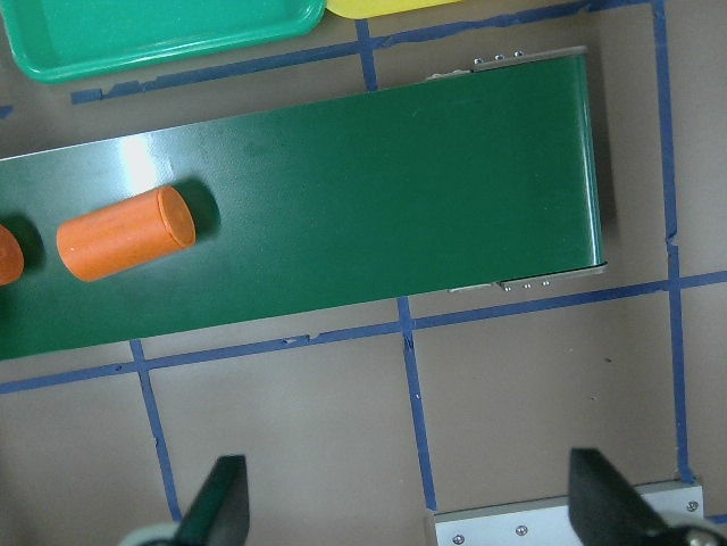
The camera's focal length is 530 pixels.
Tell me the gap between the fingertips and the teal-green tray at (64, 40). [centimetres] 44.8
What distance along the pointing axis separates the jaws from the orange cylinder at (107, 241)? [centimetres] 20.9
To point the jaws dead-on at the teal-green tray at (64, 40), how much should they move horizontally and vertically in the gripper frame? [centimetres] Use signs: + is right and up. (-25.9, 21.7)
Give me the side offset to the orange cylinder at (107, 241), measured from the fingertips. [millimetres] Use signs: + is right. -190
